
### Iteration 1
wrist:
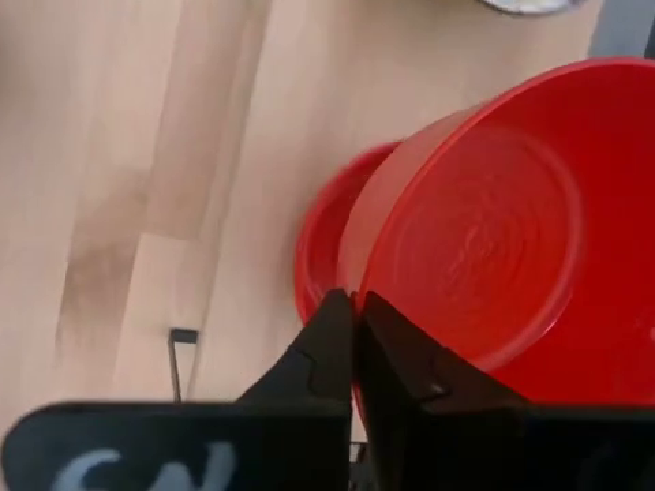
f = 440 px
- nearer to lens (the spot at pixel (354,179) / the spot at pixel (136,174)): the spot at pixel (354,179)
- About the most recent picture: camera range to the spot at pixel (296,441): 1.3 inches
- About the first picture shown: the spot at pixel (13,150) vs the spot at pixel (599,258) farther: the spot at pixel (13,150)

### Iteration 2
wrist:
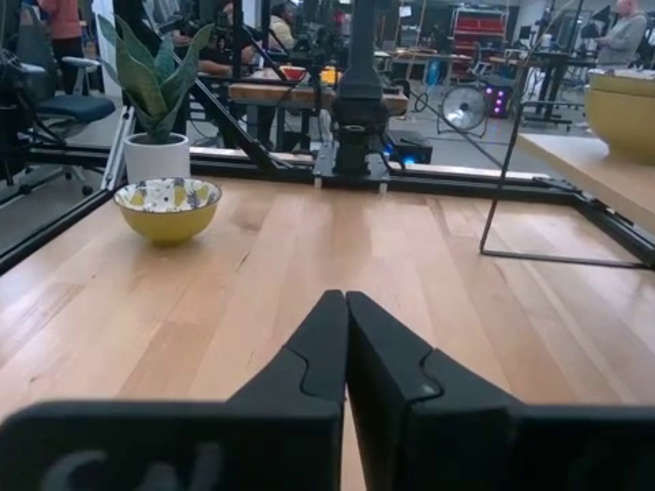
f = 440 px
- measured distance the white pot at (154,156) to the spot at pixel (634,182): 22.4 inches

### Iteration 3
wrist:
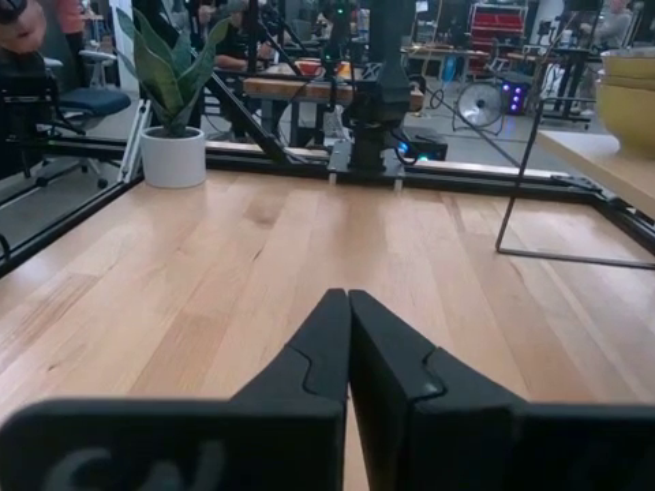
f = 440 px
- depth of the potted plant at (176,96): 24.5 inches
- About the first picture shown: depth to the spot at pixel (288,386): 2.4 inches
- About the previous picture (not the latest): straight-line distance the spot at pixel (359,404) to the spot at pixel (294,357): 1.0 inches

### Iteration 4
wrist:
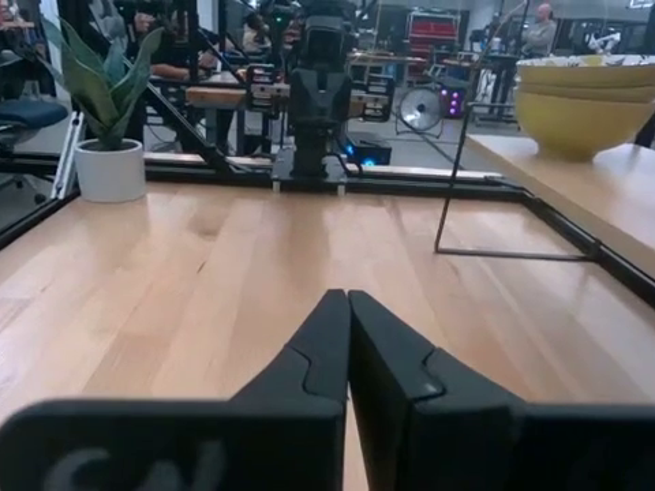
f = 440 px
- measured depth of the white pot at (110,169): 24.3 inches
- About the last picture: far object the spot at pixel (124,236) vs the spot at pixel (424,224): the spot at pixel (424,224)
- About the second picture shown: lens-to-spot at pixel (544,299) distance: 19.6 inches
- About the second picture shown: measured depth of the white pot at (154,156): 24.9 inches
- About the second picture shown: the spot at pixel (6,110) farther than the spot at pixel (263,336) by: 12.6 inches
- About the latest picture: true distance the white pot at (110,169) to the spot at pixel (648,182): 24.8 inches
